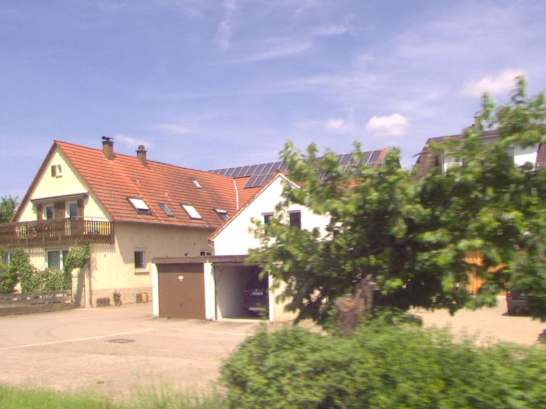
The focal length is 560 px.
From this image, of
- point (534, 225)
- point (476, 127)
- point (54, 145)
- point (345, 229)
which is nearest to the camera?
point (534, 225)

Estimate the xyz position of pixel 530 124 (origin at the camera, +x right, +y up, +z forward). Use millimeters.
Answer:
(2799, 820, 6334)

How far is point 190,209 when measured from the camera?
124 feet

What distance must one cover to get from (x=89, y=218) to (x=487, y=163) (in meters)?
29.1

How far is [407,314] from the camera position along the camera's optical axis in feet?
22.1

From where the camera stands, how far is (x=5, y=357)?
1295cm

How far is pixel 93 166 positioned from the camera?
34.1 meters

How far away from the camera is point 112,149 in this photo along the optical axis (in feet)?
120

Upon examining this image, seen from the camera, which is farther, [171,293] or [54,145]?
[54,145]

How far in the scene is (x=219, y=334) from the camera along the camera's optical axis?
1864 cm

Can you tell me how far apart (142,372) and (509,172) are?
795 cm

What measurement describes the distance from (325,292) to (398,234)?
6.02ft

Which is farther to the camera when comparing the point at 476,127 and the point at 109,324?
the point at 109,324

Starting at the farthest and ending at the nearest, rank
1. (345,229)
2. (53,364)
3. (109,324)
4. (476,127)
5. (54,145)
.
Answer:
(54,145)
(109,324)
(53,364)
(345,229)
(476,127)

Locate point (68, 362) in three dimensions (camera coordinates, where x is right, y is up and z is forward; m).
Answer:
(-4.55, -3.36, 12.12)

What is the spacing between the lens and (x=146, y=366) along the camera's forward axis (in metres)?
11.9

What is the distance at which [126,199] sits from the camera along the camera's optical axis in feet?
110

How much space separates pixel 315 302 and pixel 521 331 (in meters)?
13.7

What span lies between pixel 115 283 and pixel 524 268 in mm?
27943

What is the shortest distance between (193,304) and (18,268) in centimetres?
1372

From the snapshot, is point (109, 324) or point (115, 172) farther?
point (115, 172)

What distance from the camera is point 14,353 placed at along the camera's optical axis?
13628mm

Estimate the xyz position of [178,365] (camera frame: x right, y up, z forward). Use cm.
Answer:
(-210, -341, 1212)
